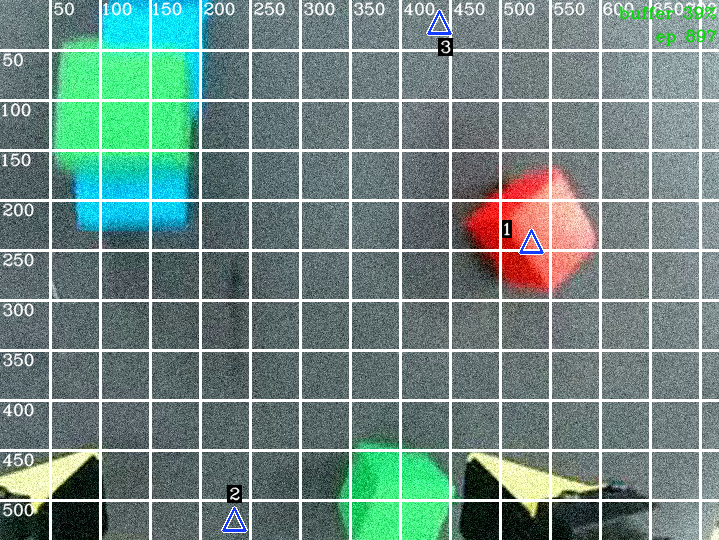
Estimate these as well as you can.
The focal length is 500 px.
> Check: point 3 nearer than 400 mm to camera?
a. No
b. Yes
b
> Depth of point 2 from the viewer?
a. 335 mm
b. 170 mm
b
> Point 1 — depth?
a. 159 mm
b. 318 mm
a
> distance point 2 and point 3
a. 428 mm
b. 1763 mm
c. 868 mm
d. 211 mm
d
